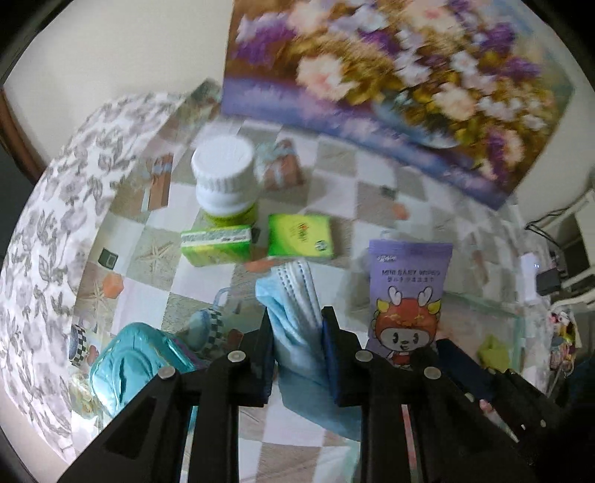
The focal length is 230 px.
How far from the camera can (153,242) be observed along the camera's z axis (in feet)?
0.737

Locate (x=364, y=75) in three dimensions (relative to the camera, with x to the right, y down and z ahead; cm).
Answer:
(9.5, -25.1, 23.5)

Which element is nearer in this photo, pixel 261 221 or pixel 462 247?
pixel 261 221

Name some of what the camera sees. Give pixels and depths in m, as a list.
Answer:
- counter (372, 186): 0.301 m
- teal packet (130, 363): 0.106 m
- white-capped bottle (223, 174): 0.152 m

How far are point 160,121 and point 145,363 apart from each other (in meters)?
0.382

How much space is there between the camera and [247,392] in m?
0.065

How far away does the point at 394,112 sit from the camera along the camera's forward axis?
27.1 centimetres

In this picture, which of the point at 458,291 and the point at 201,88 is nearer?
the point at 458,291

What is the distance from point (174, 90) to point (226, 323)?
0.470m

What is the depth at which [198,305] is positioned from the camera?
0.697 feet

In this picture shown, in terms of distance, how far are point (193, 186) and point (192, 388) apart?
25.3cm

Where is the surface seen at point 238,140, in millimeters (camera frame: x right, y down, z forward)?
(-47, -93, 165)

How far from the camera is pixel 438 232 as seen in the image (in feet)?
0.961

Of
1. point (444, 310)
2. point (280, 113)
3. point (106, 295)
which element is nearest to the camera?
point (106, 295)

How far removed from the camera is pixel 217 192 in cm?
16.5

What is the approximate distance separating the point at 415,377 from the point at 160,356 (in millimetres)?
140

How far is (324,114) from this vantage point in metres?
0.298

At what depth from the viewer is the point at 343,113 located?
0.959 feet
